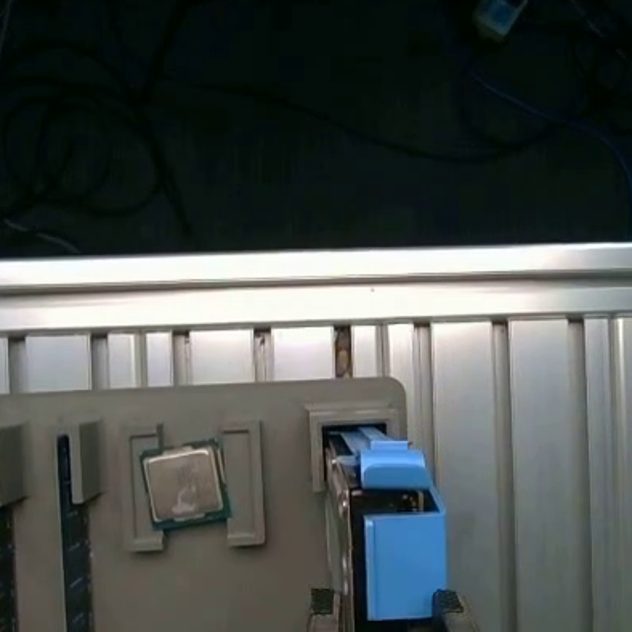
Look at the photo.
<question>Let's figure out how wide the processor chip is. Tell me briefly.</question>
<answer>The processor chip is roughly 35 mm across.</answer>
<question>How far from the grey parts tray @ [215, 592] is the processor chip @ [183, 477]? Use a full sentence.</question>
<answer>The actual distance between the processor chip @ [183, 477] and the grey parts tray @ [215, 592] is close to 61 mm.</answer>
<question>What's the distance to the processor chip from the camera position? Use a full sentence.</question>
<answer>The image puts the processor chip at a depth of 294 mm.</answer>
